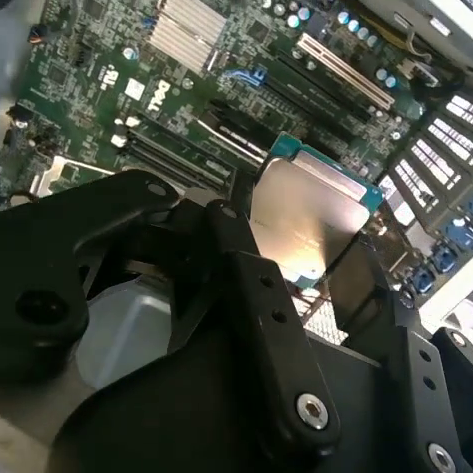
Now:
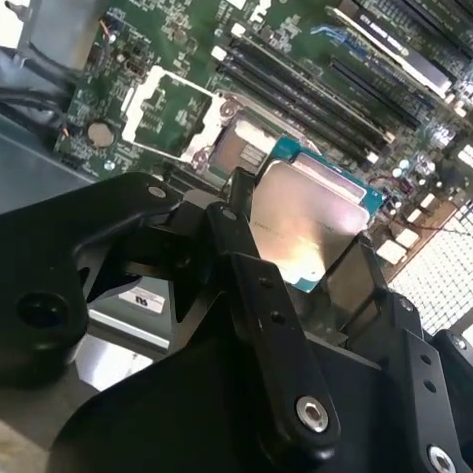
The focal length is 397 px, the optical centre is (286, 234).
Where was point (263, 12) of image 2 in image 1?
[159, 102]
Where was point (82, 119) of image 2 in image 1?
[5, 191]
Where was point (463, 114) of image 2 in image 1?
hidden
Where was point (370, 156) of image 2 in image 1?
hidden
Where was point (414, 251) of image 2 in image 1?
[315, 306]
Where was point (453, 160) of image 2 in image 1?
hidden
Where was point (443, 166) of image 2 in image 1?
hidden
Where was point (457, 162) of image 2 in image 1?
hidden
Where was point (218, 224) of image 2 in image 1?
on the gripper
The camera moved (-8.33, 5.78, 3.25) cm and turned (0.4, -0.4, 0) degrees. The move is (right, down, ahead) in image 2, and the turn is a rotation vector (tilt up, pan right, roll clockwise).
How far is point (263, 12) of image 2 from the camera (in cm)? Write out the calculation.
Same point in image 1: (159, 102)
Lens distortion: small
Without the rotation = (159, 102) rotated by (-0.4, 0.4, 0) degrees = (162, 105)
Shift in x = 162 − 263 = -101 px
Pixels from centre = 162 − 286 = -124 px
Depth = (focal length × move right − pixels from centre × move ahead) ÷ shift = (397 × (-8.33) − (-124) × 3.25) ÷ (-101) = (-3307.01 − (-403)) ÷ (-101) = -2904.01 ÷ (-101) = 28.8 cm
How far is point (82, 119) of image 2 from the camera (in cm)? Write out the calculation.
Same point in image 1: (5, 191)
Lens distortion: small
Without the rotation = (5, 191) rotated by (-0.4, 0.4, 0) degrees = (9, 194)
Shift in y = 194 − 119 = 75 px
Pixels from centre = 194 − 234 = -40 px
Depth = (focal length × move down − pixels from centre × move ahead) ÷ shift = (397 × 5.78 − (-40) × 3.25) ÷ 75 = (2294.66 − (-130)) ÷ 75 = 2424.66 ÷ 75 = 32.3 cm
